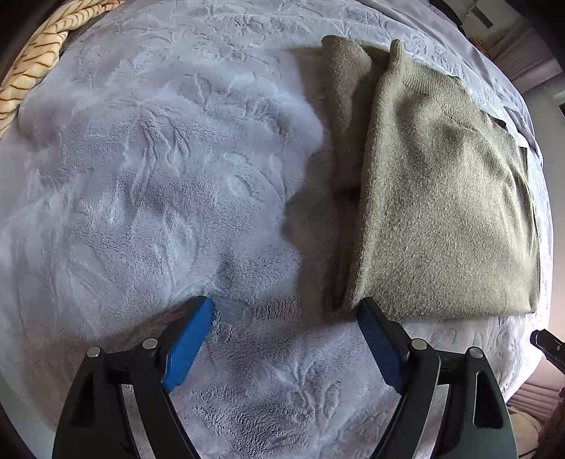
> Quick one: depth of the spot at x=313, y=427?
3.7 in
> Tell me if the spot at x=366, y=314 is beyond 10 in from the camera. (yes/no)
no
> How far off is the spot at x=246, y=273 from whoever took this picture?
4.3 in
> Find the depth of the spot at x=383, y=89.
4.9 in
